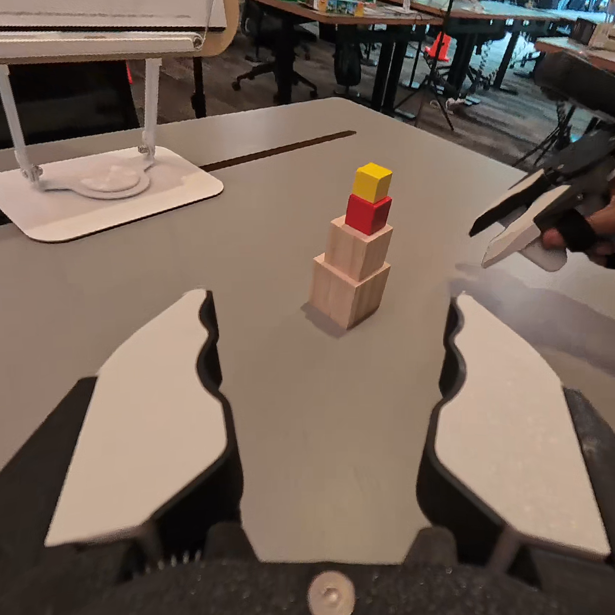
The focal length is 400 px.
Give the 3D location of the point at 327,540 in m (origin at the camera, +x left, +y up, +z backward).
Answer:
(-0.013, -0.137, -0.227)

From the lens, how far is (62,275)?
0.378m

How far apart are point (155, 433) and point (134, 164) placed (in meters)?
0.541

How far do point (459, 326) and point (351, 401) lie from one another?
0.209m

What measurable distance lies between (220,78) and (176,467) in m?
4.032

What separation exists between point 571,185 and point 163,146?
533mm

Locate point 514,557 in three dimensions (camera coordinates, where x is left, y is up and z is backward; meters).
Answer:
(-0.032, -0.039, -0.058)

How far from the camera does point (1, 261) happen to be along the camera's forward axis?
0.383 meters

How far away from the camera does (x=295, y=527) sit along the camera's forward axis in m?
0.232

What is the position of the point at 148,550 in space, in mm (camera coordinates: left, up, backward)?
(24, -37, -62)

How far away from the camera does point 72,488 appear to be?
67 millimetres

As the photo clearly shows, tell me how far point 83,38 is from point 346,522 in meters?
0.438

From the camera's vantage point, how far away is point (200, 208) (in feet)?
1.612

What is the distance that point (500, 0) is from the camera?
4775 mm

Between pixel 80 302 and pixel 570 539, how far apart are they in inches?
14.89

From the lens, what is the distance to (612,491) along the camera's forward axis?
0.062 m

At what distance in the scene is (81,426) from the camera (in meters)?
0.078

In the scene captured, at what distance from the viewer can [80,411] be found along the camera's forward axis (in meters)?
0.081
